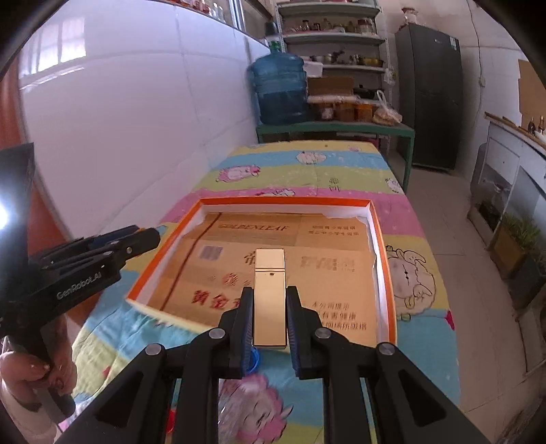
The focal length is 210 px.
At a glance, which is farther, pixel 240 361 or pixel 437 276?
pixel 437 276

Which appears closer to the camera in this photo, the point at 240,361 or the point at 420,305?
the point at 240,361

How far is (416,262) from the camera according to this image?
232 mm

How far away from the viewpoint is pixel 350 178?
1.400 feet

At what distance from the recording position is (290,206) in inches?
13.26

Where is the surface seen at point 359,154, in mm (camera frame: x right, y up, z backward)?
(259, 248, -541)

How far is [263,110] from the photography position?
93.8cm

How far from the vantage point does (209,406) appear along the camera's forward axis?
46 millimetres

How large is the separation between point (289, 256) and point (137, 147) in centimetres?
35.7

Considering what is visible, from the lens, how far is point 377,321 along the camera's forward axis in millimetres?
185

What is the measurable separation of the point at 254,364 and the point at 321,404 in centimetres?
7.2

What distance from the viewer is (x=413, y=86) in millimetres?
1123

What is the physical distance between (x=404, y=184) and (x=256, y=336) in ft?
3.992

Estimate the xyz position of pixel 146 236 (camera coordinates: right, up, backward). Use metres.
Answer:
(-0.108, 0.002, -0.160)

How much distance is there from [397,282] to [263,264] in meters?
0.185

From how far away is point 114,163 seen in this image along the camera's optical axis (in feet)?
0.914

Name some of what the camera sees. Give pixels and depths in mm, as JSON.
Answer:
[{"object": "slim gold box", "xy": [270, 294], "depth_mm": 115}, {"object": "blue cap", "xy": [254, 362], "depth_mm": 169}]

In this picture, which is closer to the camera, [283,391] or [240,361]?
[240,361]
